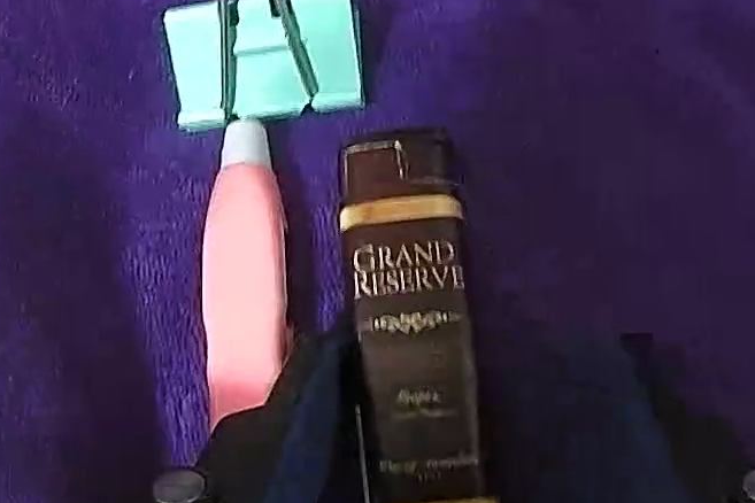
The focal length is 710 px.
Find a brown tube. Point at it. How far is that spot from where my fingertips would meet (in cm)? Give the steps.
Where the fingertips would meet: at (471, 357), depth ≈ 13.1 cm
Brown tube: at (403, 211), depth ≈ 12.9 cm
Ahead = object depth - fingertip depth = 12.9 - 13.1 = -0.2 cm
Right of the fingertips ≈ -1.2 cm
Down from the fingertips ≈ -2.8 cm
Distance = √(ahead² + right² + down²) = √((-0.2)² + (-1.2)² + (-2.8)²) = 3.1 cm
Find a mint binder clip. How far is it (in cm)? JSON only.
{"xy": [276, 52], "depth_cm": 14.2}
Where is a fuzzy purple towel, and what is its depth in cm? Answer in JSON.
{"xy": [736, 124], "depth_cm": 15.0}
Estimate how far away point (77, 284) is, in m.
0.121
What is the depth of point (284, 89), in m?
0.145
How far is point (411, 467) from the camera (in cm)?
10.8
